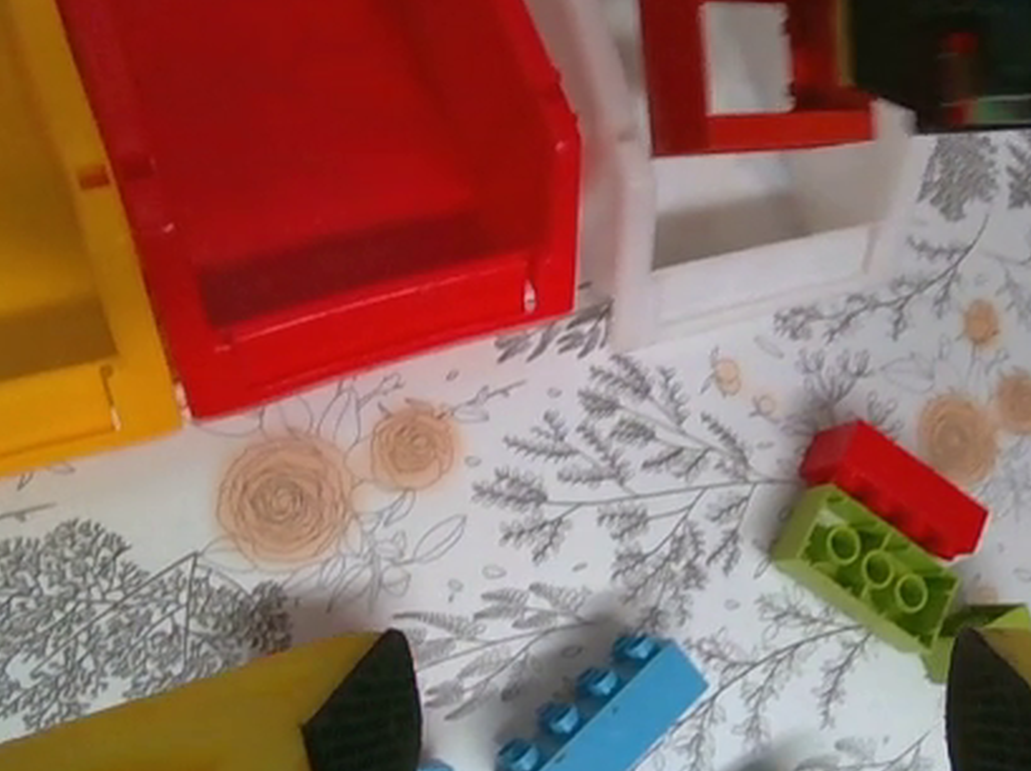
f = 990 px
Q: how far is it the orange-yellow container at (3,338) to the blue brick at (591,742)
Report lengths in cm. Roughly is fine. Leave out the unit.
A: 21
Q: Estimate how far the red container at (334,114) lies from the green brick at (838,548) in the physical scene. Report lengths in cm. Roughly is fine. Leave out the unit.
A: 24
Q: how long the green brick at (838,548) in real life
Report lengths in cm. Roughly is fine. Leave out the unit.
A: 7
Q: What's the grasp width for the green brick at (838,548), in cm? Roughly is fine. Leave out the unit.
A: 4
Q: Figure out whether the orange-yellow container at (3,338) or the green brick at (838,548) is nearer the camera.
A: orange-yellow container
